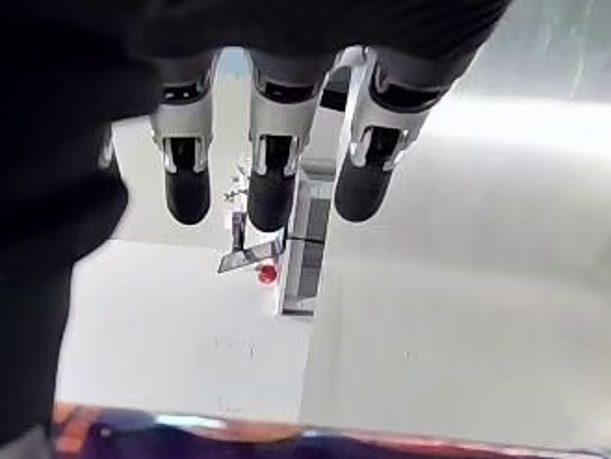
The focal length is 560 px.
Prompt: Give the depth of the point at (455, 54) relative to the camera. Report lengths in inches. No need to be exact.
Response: Roughly 4 inches.

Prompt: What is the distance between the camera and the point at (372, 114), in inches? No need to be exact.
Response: Roughly 7 inches.

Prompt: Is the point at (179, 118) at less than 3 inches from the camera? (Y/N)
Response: N.

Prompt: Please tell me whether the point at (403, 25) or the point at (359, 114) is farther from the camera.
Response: The point at (359, 114).

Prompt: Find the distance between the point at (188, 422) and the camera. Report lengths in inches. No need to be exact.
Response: Roughly 4 inches.

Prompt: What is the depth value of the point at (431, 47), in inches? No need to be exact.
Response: Roughly 4 inches.

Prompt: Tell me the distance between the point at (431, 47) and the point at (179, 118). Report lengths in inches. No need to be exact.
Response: Roughly 4 inches.

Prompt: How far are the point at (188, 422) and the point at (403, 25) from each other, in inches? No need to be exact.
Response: Roughly 3 inches.

